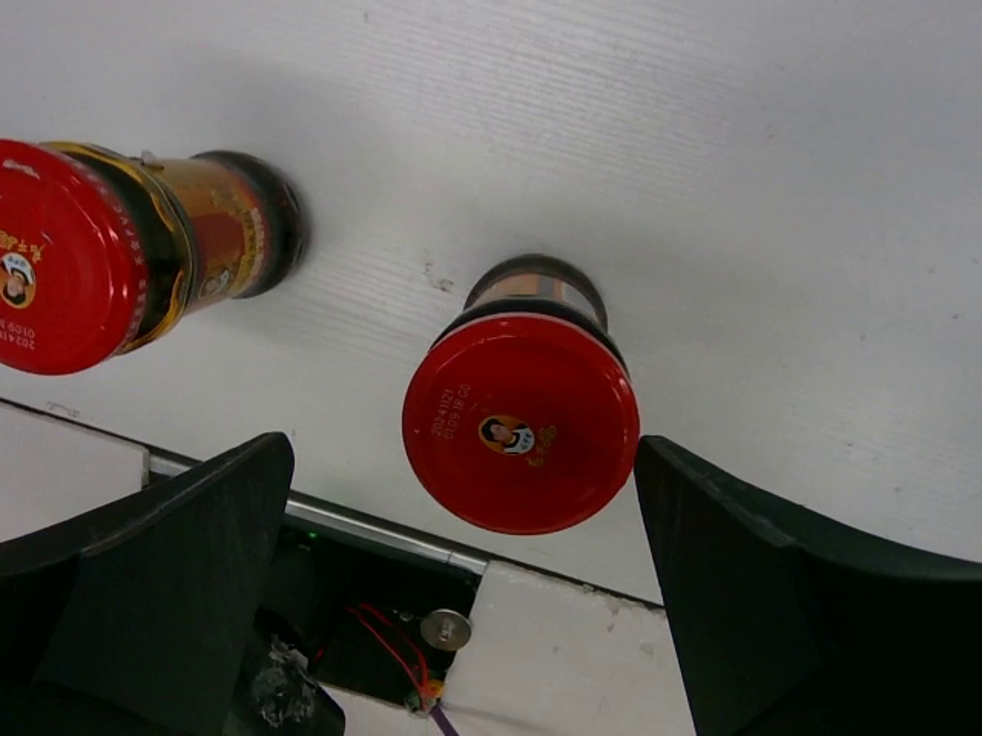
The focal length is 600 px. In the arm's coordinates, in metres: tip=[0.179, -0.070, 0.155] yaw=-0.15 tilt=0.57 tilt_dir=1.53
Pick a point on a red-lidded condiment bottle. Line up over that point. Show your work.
Red-lidded condiment bottle: at (523, 425)
Going straight down, the gripper lands at: (467, 426)
Offset right in the image ≈ 0.015 m
Offset up in the image ≈ 0.001 m
Image right, in the arm's axes = (cos(yaw), sin(yaw)) = (cos(-0.15), sin(-0.15)) = (0.989, -0.149)
Image up, in the arm's axes = (-sin(yaw), cos(yaw)) = (0.149, 0.989)
Move = offset right × image right + offset up × image up = 0.015 × (0.989, -0.149) + 0.001 × (0.149, 0.989) = (0.015, -0.001) m
Goal = tip + move = (0.179, -0.070) + (0.015, -0.001) = (0.194, -0.071) m
Distance to move = √(0.015² + (-0.001)²) = 0.015 m
Lined up to begin with (within 0.02 m)? 0.015 < 0.02, so yes
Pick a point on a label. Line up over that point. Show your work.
Label: at (220, 203)
Going straight down, the gripper lands at: (467, 426)
Offset right in the image ≈ -0.095 m
Offset up in the image ≈ 0.055 m
Image right, in the arm's axes = (cos(yaw), sin(yaw)) = (cos(-0.15), sin(-0.15)) = (0.989, -0.149)
Image up, in the arm's axes = (-sin(yaw), cos(yaw)) = (0.149, 0.989)
Move = offset right × image right + offset up × image up = -0.095 × (0.989, -0.149) + 0.055 × (0.149, 0.989) = (-0.086, 0.069) m
Goal = tip + move = (0.179, -0.070) + (-0.086, 0.069) = (0.093, -0.001) m
Distance to move = √((-0.086)² + 0.069²) = 0.110 m
Lined up to begin with (within 0.02 m)? 0.110 ≥ 0.02, so no
